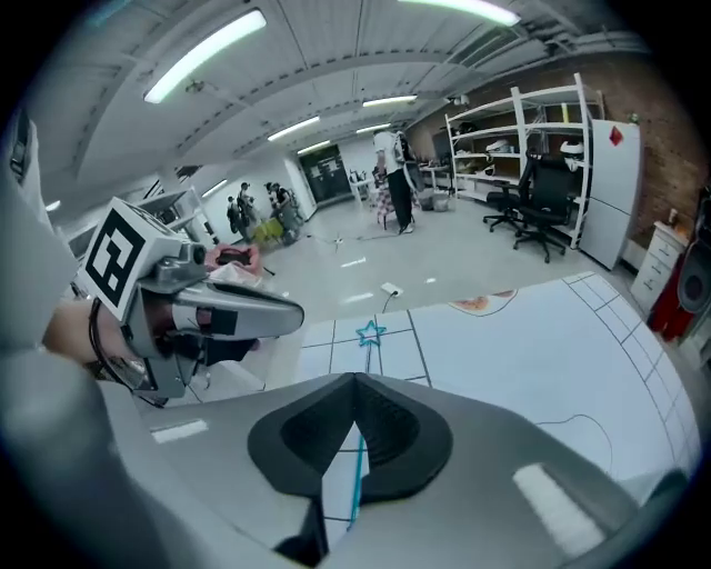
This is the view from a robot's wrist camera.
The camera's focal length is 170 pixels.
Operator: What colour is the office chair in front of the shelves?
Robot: The office chair is black.
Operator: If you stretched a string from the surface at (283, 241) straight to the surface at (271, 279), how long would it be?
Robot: about 1.66 m
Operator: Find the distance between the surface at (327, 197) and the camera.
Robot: about 5.39 m
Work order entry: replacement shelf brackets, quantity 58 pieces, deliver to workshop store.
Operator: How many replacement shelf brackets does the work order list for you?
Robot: 58 pieces
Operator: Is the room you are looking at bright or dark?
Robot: Bright
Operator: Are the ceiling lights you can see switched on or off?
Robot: Switched on
